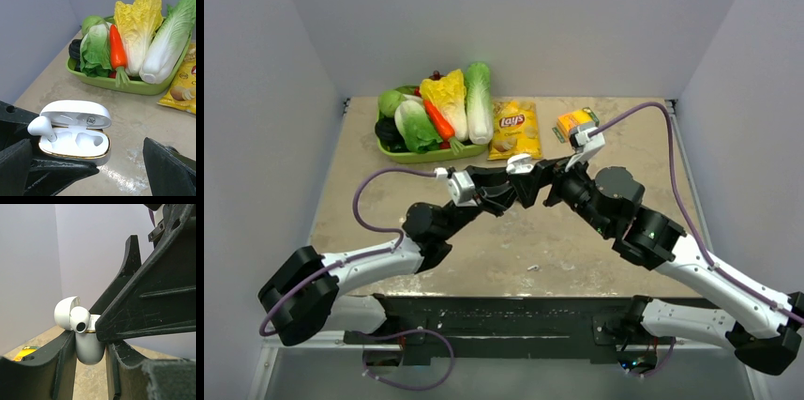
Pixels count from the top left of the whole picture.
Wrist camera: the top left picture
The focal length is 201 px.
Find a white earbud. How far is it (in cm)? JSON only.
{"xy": [39, 127], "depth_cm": 14.2}
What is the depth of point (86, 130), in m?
0.15
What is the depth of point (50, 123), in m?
0.15
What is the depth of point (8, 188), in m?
0.11
